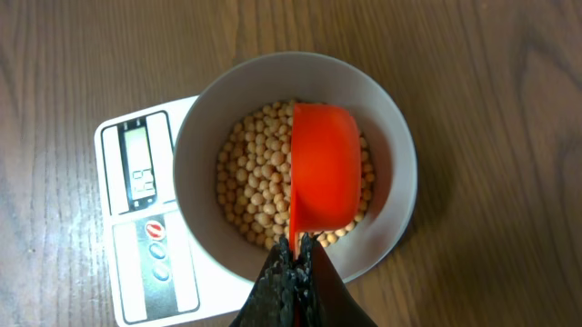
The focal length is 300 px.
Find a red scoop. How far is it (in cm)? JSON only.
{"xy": [326, 164], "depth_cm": 11.7}
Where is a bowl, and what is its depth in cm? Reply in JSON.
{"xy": [312, 77], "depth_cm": 16.8}
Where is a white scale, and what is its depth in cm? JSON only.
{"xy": [175, 287], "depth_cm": 19.5}
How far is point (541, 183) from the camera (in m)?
0.224
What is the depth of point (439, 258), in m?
0.215
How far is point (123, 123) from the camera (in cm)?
21.8
